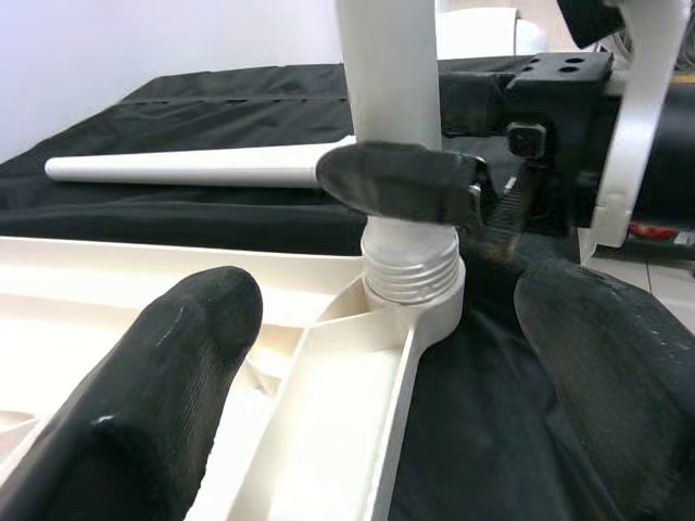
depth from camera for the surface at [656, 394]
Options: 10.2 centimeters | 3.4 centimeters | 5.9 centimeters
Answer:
5.9 centimeters
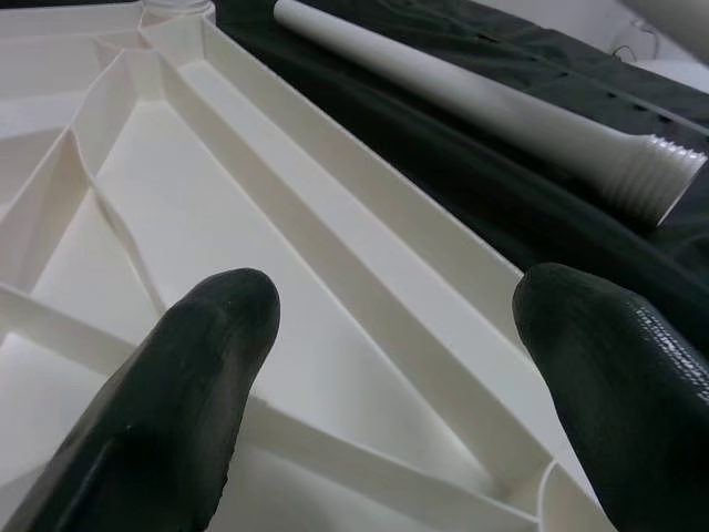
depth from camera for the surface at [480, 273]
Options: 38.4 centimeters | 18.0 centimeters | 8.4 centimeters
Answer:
18.0 centimeters
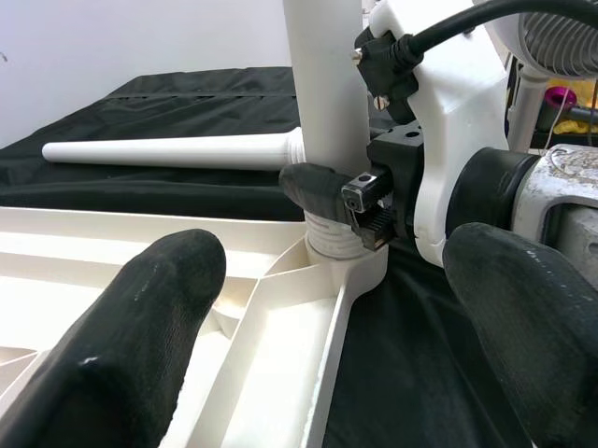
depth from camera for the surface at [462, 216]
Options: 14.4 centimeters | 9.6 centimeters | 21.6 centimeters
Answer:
14.4 centimeters
